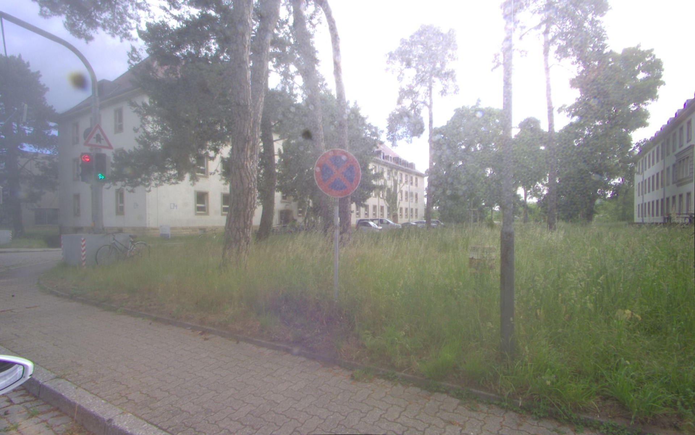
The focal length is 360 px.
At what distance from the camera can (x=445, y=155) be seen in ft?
156

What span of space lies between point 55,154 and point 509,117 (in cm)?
5214

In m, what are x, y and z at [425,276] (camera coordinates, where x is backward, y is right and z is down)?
(-4.56, 0.99, 0.65)

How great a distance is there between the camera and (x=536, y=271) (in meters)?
4.25

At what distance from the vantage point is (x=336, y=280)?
5.61m

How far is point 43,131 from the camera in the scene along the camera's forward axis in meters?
34.1

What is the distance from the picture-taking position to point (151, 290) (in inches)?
252

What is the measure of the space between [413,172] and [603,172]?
134 feet

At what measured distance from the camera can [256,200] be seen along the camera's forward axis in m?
7.20

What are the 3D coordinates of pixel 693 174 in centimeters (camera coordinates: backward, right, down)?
(-3426, 3331, -461)

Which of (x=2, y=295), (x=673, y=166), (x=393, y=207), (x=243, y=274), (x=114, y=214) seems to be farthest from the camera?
(x=393, y=207)

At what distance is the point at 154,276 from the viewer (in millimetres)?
6418

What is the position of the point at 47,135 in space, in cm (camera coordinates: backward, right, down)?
(-3413, -2884, -822)

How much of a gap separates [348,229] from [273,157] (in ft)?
23.9

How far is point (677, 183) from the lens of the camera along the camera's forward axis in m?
39.5

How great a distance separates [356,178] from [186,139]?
6749mm

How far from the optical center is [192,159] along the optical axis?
10.3 m

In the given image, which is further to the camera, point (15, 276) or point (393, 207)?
point (393, 207)

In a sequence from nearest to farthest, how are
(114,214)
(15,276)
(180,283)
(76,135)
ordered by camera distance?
(180,283)
(15,276)
(114,214)
(76,135)

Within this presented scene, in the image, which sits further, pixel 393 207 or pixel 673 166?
pixel 393 207

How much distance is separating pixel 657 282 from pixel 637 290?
21cm

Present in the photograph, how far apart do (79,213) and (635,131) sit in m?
59.9

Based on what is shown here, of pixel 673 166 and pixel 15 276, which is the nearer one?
pixel 15 276
